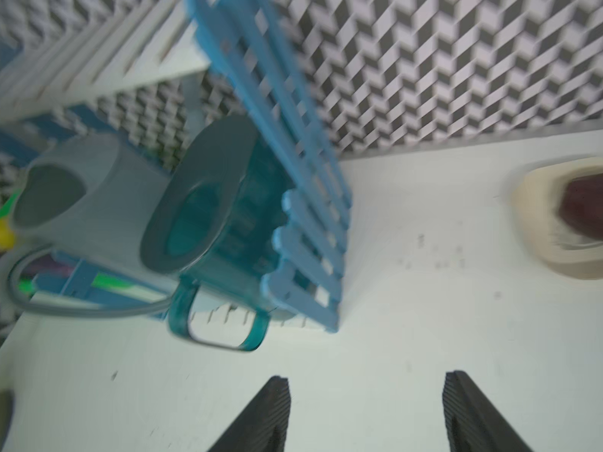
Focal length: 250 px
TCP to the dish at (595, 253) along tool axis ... 19.7 centimetres.
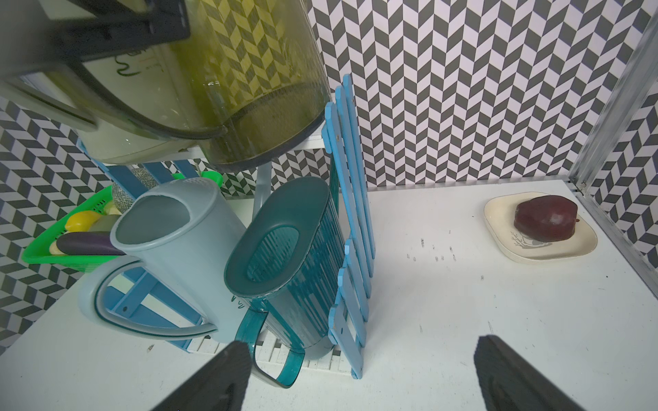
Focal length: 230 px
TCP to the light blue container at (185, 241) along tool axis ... 12.4 centimetres.
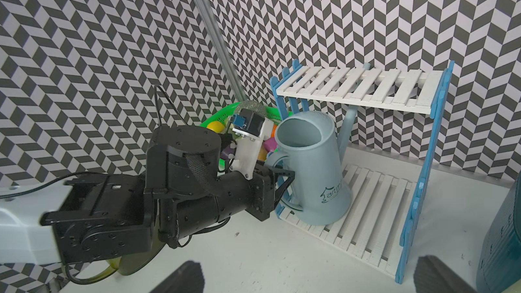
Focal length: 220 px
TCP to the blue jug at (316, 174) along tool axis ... 24.0 centimetres.
